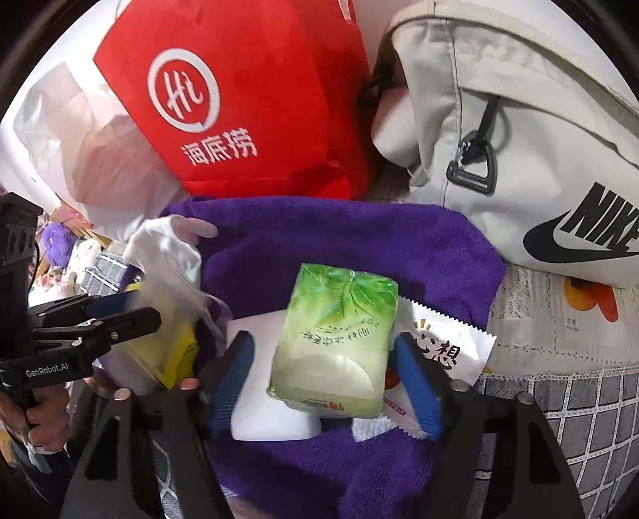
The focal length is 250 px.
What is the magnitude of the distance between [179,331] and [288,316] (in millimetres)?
105

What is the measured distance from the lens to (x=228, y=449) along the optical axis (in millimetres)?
130

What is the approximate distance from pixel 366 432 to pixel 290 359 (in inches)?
2.76

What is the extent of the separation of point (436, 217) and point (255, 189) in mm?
161

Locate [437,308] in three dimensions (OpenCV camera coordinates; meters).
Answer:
(0.066, 0.022, 0.132)

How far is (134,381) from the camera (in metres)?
0.148

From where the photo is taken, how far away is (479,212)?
0.136 meters

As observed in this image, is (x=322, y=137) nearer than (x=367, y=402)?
No

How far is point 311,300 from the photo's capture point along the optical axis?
12.7cm

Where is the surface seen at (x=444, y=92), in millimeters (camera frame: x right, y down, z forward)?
(73, -109, 107)

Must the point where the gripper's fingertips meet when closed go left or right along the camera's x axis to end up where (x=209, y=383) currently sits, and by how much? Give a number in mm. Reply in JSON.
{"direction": "left", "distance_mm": 40}

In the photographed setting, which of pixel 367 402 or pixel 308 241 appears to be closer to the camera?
pixel 367 402

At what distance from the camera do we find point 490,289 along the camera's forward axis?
118mm

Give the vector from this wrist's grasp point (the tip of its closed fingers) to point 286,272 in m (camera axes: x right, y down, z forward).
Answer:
(-0.032, -0.035, 0.071)

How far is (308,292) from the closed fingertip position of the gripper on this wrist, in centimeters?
2.7

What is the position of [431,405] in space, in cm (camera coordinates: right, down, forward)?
(3.6, 4.5, 6.8)

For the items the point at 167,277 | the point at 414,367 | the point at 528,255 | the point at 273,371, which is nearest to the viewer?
the point at 414,367

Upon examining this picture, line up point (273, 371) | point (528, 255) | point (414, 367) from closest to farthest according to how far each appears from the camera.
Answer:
1. point (414, 367)
2. point (273, 371)
3. point (528, 255)

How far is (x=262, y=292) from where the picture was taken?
0.197 m

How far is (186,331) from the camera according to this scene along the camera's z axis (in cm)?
16.2

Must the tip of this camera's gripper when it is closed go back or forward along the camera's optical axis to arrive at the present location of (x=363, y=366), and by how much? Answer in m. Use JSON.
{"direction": "back", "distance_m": 0.025}

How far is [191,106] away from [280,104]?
8.3 cm

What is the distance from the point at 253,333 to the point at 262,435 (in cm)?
6.3

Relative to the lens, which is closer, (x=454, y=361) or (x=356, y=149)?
(x=454, y=361)

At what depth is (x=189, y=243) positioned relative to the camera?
213 millimetres

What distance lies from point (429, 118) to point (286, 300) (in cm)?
16.8

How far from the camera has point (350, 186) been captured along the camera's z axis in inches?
7.49
